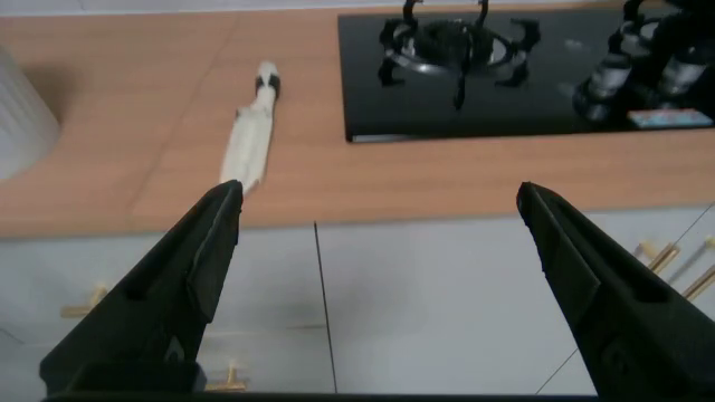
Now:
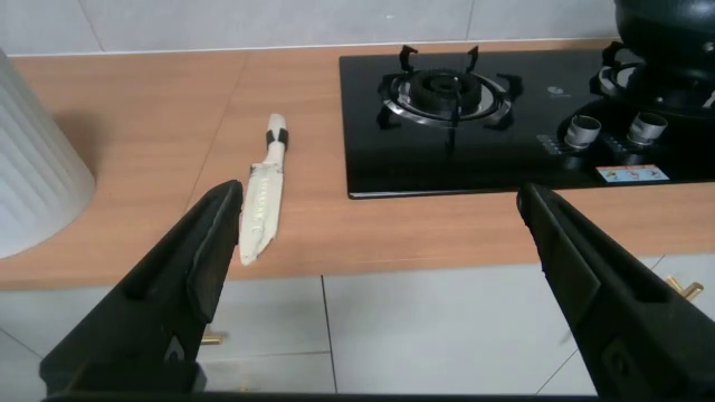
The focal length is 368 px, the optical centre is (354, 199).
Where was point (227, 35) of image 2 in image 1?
[219, 1]
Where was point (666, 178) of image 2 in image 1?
[708, 122]
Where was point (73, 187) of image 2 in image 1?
[33, 130]
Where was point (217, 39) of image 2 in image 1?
[209, 6]
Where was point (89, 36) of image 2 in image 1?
[73, 2]
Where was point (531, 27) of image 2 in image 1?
out of view
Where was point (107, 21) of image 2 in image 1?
out of view
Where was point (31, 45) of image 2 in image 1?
[12, 12]
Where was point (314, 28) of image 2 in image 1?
out of view
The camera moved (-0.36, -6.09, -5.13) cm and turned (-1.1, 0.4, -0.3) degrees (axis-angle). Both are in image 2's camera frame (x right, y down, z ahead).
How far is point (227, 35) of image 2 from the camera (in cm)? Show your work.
Match in image 1: (219, 1)
Lens distortion: small
Without the rotation = (219, 1) rotated by (1.1, -0.4, 0.3) degrees = (216, -9)
Shift in y = -9 - 35 = -44 px
Pixels from centre = -9 - 199 = -208 px
Depth = (focal length * move down - pixels from centre * move ahead) / shift = (368 * (-6.09) - (-208) * (-5.13)) / (-44) = (-2241.12 - 1067.04) / (-44) = -3308.16 / (-44) = 75.2 cm
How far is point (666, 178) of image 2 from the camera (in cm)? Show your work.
Match in image 1: (708, 122)
Lens distortion: small
Without the rotation = (708, 122) rotated by (1.1, -0.4, 0.3) degrees = (705, 117)
Shift in y = 117 - 178 = -61 px
Pixels from centre = 117 - 199 = -82 px
Depth = (focal length * move down - pixels from centre * move ahead) / shift = (368 * (-6.09) - (-82) * (-5.13)) / (-61) = (-2241.12 - 420.66) / (-61) = -2661.78 / (-61) = 43.6 cm
